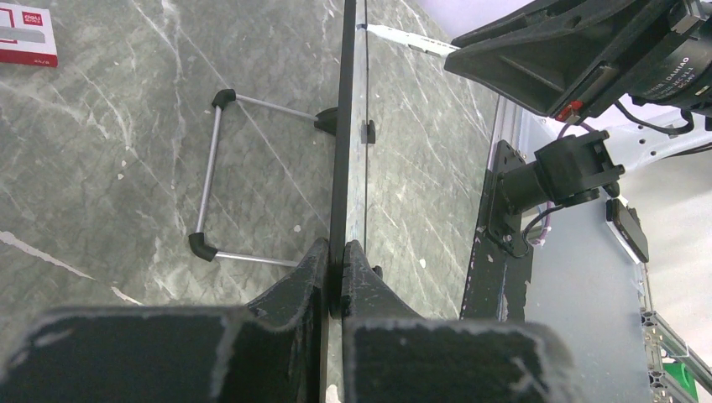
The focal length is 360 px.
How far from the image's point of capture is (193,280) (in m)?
0.269

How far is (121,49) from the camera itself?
0.954ft

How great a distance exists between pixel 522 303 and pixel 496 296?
0.058m

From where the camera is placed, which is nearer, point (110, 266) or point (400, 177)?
point (110, 266)

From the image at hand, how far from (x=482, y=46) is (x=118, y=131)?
0.880ft

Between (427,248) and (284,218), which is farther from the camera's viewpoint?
(427,248)

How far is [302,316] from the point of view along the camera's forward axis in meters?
0.072

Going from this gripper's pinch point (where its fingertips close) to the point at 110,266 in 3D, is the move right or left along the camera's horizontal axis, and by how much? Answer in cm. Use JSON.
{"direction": "left", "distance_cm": 15.8}

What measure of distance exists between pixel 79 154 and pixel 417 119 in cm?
38.1

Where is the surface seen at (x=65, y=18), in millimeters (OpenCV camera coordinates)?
(-221, -142, 274)

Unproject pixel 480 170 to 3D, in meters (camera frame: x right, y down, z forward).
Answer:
(0.192, -0.052, 0.551)

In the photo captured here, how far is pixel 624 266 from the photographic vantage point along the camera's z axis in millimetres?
761

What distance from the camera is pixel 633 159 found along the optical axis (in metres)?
0.429

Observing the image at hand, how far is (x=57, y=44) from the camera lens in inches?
10.43

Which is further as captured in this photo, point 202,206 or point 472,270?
point 472,270

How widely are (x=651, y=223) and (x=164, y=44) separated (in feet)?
3.664

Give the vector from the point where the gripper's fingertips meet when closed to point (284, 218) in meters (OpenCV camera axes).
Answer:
(-0.058, -0.004, 0.181)

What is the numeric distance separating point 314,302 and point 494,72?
224 mm

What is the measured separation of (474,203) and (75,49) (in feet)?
1.535

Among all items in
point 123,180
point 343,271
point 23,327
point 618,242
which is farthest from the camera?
point 618,242

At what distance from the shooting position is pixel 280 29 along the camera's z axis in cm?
40.2

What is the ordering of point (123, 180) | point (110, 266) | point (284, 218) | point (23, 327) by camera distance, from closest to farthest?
point (23, 327) → point (110, 266) → point (123, 180) → point (284, 218)

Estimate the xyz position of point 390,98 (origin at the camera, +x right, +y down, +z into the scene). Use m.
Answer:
(0.046, -0.138, 0.476)

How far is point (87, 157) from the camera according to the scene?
0.254 meters

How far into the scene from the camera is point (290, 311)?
7.7 cm

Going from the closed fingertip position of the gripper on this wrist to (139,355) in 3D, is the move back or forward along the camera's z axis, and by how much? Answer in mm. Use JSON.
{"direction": "back", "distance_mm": 118}

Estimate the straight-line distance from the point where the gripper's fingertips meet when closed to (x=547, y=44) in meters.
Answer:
0.183
